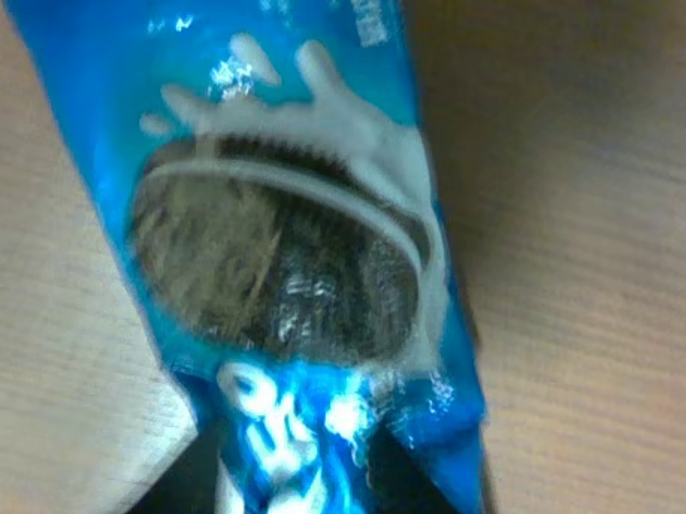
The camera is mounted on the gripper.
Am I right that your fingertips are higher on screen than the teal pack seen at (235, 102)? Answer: No.
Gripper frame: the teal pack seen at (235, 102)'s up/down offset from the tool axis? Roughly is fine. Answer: You need 63 millimetres up.
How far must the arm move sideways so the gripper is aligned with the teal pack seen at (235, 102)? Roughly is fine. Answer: From here, 7 millimetres left.
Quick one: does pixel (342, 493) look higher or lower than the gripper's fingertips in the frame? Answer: Pixel (342, 493) is lower in the frame.
